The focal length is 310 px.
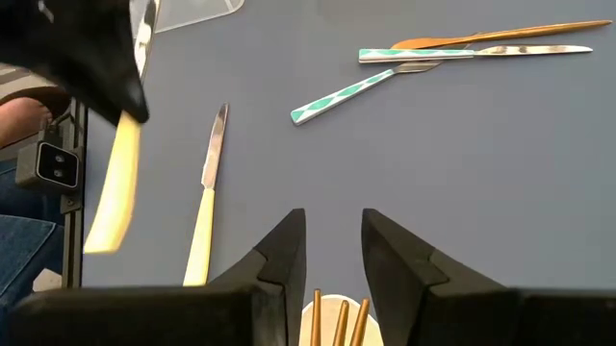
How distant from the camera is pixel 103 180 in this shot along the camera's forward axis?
35.9cm

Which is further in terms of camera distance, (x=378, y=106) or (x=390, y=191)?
(x=378, y=106)

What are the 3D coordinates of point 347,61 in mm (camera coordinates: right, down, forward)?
(48, -126, 357)

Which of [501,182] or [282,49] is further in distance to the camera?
[282,49]

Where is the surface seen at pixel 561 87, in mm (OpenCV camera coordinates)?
(248, -82, 301)

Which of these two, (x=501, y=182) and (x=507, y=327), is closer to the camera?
(x=507, y=327)

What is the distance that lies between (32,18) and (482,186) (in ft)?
1.110

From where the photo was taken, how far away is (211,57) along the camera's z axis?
398 mm

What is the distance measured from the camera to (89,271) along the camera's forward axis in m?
0.322

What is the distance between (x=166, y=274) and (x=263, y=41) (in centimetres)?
29.0

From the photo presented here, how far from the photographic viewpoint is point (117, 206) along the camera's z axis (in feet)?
0.570

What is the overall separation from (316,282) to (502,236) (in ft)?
0.542

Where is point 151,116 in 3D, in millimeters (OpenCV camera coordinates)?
(-189, -68, 380)

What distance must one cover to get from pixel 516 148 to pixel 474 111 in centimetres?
5.2

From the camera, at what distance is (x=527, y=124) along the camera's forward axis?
11.61 inches

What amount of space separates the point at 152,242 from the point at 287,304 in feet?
0.997

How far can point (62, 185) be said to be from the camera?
332mm

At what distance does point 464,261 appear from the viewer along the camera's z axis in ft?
0.864

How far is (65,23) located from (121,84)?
38mm

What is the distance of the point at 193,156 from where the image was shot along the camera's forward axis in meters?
0.349

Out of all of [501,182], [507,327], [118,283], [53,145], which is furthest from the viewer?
[53,145]

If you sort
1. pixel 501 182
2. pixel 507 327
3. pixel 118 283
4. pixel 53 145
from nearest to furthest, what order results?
pixel 507 327 → pixel 501 182 → pixel 118 283 → pixel 53 145

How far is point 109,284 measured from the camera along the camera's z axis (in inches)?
12.32
